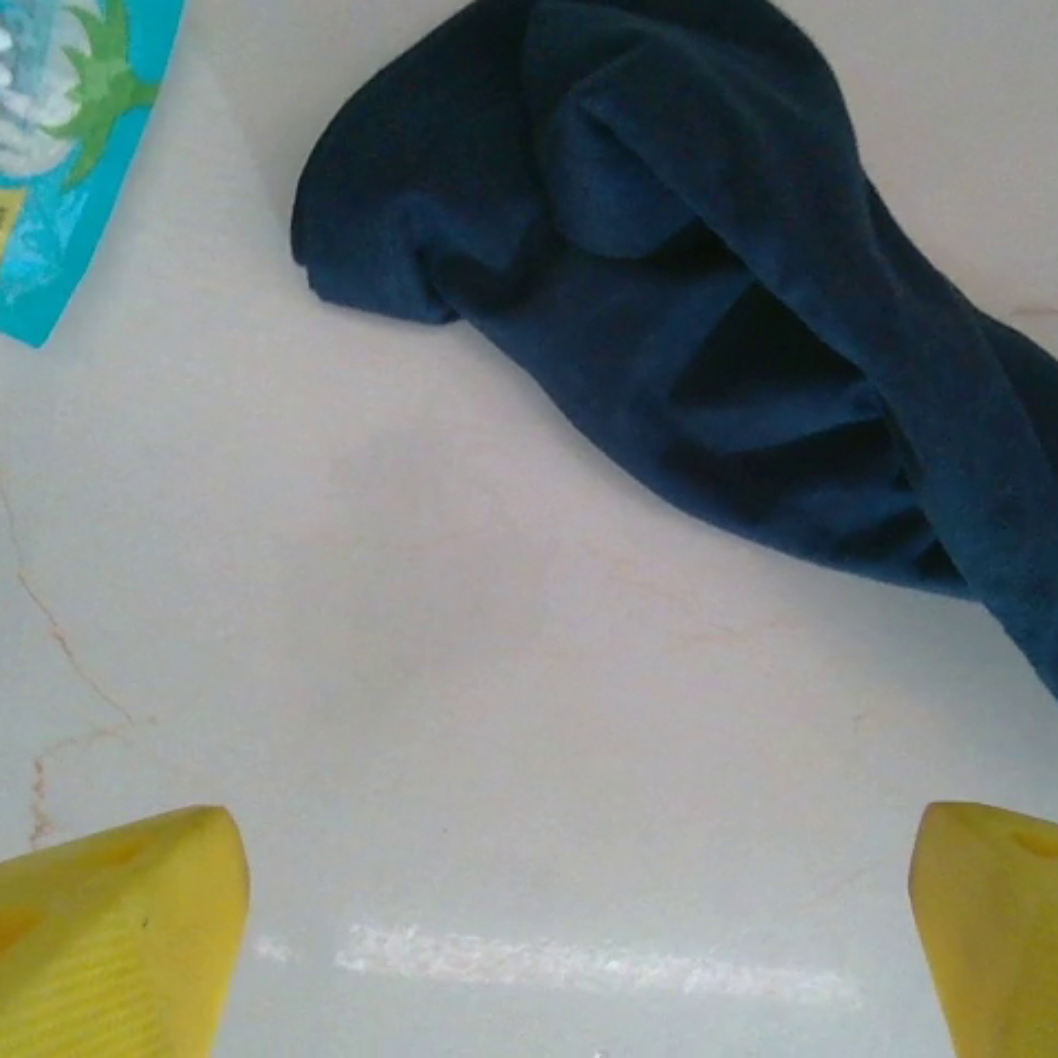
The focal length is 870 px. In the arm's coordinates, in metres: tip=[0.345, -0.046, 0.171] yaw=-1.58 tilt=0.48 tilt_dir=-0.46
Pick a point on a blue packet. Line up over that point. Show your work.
Blue packet: at (1, 109)
Going straight down, the gripper lands at: (456, 641)
Gap right in the picture: about -0.107 m
Gap up in the picture: about 0.133 m
Picture right, in the arm's axes = (cos(yaw), sin(yaw)) = (cos(-1.58), sin(-1.58)) = (-0.009, -1.000)
Picture up, in the arm's axes = (-sin(yaw), cos(yaw)) = (1.000, -0.009)
Move = gap right * picture right + gap up * picture up = -0.107 * (-0.009, -1.000) + 0.133 * (1.000, -0.009) = (0.134, 0.106) m
Target = tip + move = (0.345, -0.046) + (0.134, 0.106) = (0.479, 0.060) m
Distance to move = sqrt(0.134^2 + 0.106^2) = 0.171 m
Lined up already (within 0.02 m)? 0.171 >= 0.02, so no
